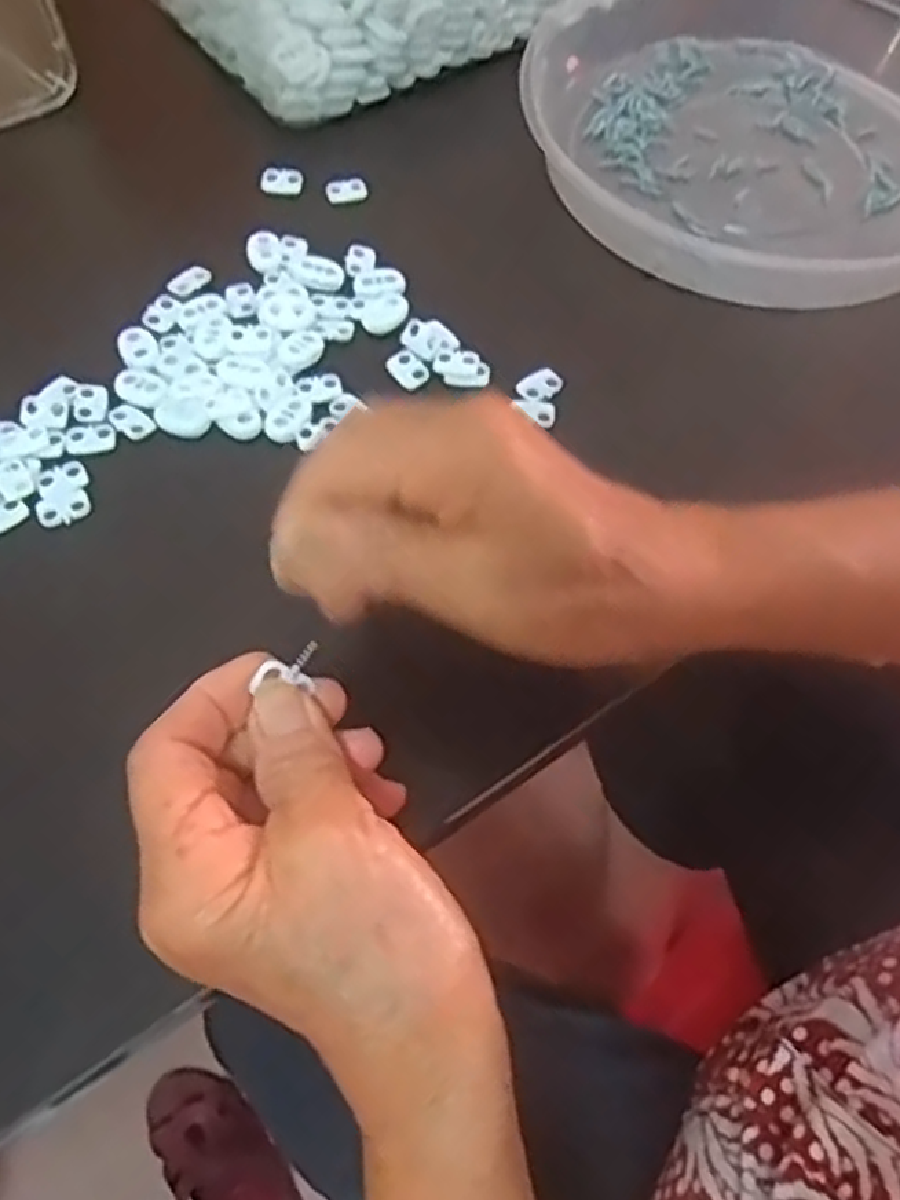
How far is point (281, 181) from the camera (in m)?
0.450
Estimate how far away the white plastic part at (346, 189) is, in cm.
45.0
